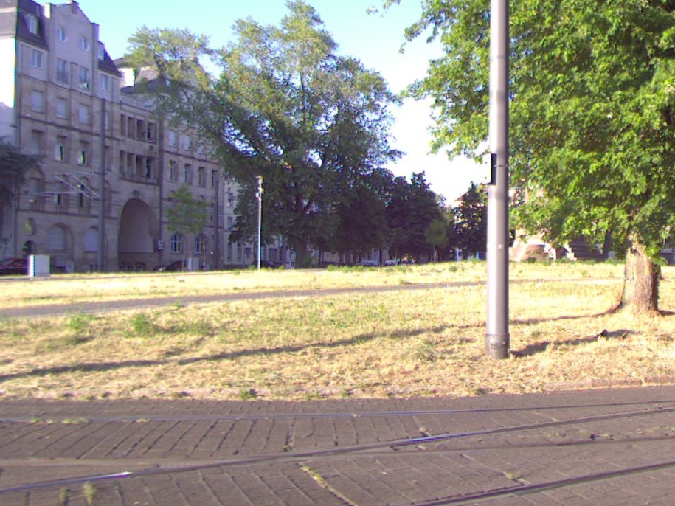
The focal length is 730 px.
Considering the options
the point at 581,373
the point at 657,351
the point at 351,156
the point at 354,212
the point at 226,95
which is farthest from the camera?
the point at 354,212

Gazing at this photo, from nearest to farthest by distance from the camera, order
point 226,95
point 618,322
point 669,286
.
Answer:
point 618,322, point 669,286, point 226,95

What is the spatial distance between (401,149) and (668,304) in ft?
170

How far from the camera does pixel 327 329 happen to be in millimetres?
11417

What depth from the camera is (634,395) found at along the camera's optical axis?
7.43 metres

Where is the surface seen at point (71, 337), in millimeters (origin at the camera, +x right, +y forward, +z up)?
(-3864, 11385, -1198)

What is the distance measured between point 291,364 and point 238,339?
2411 mm

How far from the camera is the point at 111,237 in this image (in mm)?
80536

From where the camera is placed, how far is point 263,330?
1133 cm

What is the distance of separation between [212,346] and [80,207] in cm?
7037

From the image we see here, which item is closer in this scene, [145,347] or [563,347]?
[563,347]

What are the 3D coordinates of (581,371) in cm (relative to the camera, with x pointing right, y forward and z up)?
(290, 831, -135)

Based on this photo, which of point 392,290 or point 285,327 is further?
point 392,290

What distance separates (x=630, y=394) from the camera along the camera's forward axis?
7417mm

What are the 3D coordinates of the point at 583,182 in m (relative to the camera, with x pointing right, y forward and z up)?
(4.54, 12.90, 1.25)

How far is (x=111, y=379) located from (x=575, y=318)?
7607mm

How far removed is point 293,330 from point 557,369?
440 cm

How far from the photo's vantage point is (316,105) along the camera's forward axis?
6064 centimetres

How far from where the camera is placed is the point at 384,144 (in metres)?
66.7

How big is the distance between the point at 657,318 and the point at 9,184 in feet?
218

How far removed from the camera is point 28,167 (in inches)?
2779

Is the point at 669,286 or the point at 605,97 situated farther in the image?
the point at 669,286

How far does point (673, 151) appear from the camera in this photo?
1112 cm
